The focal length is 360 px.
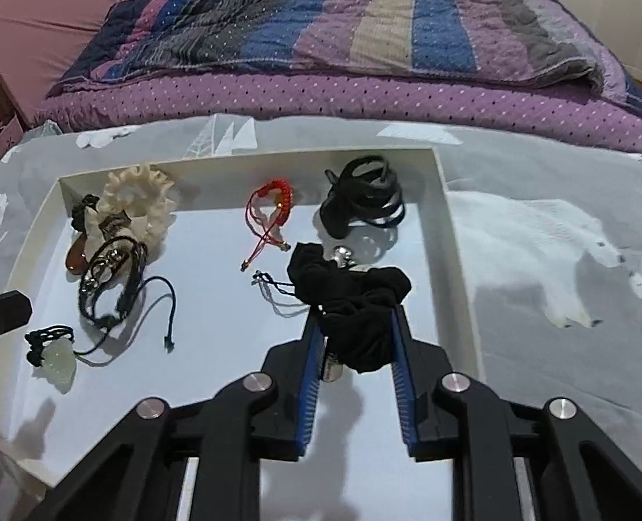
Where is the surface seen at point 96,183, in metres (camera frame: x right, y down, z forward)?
(-0.196, -0.060, 0.258)

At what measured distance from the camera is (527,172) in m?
0.246

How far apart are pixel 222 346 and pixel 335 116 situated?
2.390ft

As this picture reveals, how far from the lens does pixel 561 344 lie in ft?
0.576

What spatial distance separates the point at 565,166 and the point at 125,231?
0.356 m

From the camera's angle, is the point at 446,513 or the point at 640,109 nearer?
the point at 446,513

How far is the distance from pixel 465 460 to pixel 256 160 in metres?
0.227

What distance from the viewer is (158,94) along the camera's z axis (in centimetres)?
91.3

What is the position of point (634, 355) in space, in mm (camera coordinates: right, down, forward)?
(199, 70, 158)

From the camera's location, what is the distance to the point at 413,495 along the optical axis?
0.488ft

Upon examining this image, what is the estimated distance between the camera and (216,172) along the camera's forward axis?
0.815 feet

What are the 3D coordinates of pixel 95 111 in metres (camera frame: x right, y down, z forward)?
(-0.779, -0.472, 0.951)

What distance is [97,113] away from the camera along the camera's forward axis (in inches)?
37.49

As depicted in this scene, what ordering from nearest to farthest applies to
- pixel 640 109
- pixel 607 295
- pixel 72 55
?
pixel 607 295
pixel 640 109
pixel 72 55

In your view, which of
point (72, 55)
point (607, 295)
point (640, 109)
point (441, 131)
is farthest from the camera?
point (72, 55)

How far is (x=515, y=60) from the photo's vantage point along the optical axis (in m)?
0.702

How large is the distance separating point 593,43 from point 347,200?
4.017ft

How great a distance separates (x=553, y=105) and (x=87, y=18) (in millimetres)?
1894

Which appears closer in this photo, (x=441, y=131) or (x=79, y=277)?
(x=79, y=277)

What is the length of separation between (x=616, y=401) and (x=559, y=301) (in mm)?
79

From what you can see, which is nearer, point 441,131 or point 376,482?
point 376,482

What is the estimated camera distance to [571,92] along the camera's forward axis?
0.680 metres

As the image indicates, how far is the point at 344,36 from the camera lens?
0.841m
